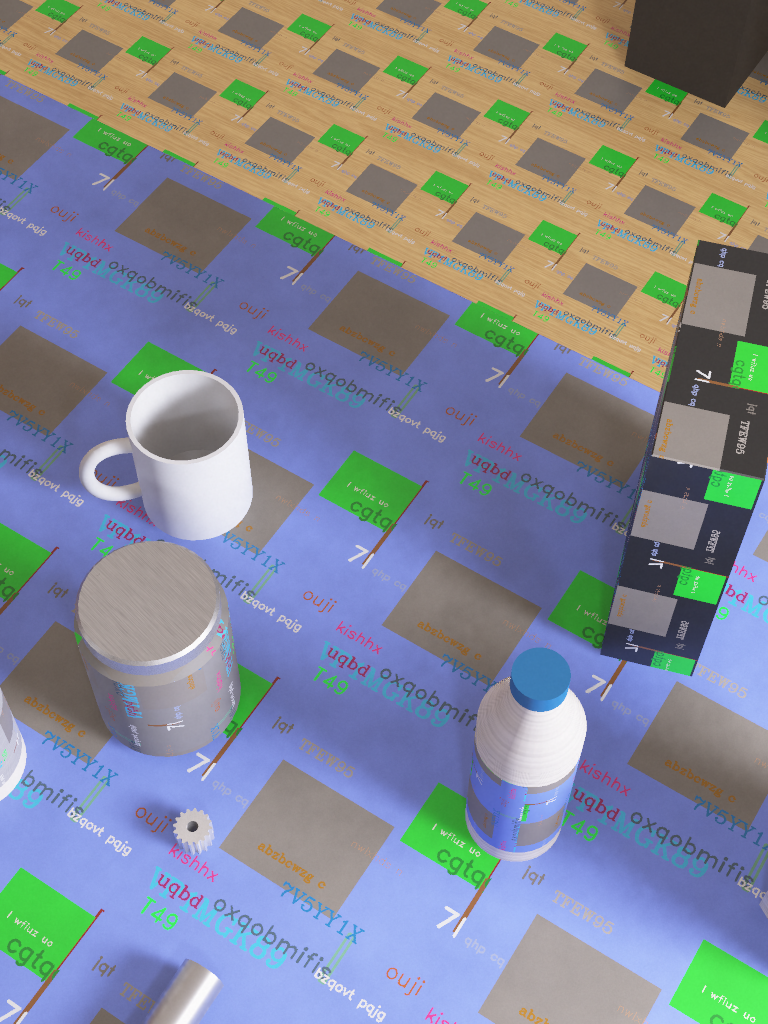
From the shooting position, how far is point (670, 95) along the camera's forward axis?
2407mm

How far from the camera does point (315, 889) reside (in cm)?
91.9

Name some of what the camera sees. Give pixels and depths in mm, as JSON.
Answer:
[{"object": "mug", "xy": [181, 433], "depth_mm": 1067}, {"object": "jar", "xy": [158, 648], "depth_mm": 869}]

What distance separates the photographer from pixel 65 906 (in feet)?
2.993

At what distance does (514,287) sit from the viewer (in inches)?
86.35

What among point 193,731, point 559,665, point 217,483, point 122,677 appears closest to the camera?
point 559,665

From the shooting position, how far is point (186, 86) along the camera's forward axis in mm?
2413

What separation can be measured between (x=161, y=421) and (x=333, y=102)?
1466 millimetres

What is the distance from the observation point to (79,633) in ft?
2.930

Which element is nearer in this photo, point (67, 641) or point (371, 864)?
point (371, 864)

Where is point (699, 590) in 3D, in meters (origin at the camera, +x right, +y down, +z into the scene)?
(0.184, 0.046, 0.911)

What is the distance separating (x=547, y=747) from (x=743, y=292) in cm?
28.0

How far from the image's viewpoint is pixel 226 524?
1046 millimetres

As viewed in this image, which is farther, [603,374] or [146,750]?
[603,374]

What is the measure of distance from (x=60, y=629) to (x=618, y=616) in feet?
1.174

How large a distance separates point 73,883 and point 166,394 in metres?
0.317

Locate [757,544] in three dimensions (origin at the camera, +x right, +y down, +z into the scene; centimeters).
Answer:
(25.1, 2.2, 105.0)

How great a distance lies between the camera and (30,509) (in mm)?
1063
